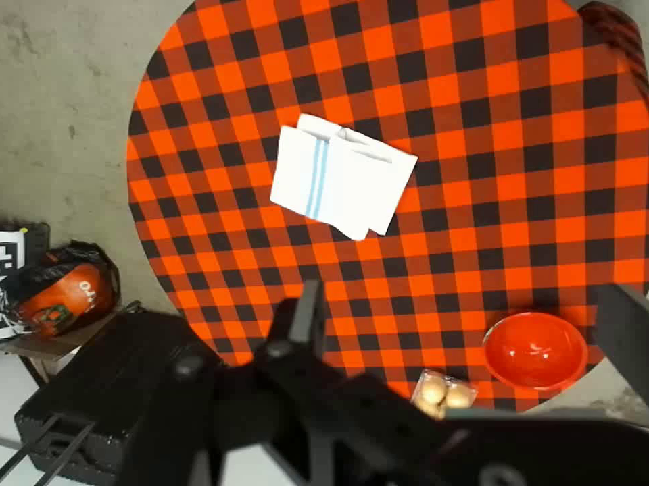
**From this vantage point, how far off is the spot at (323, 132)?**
Depth: 30.5 in.

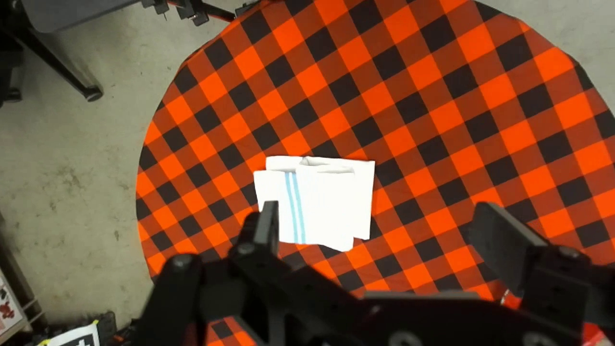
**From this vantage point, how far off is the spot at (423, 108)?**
Depth: 22.3 in.

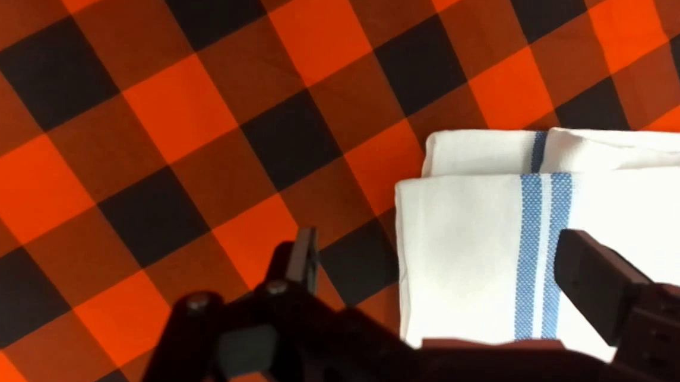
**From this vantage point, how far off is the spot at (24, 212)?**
Depth: 8.6 in.

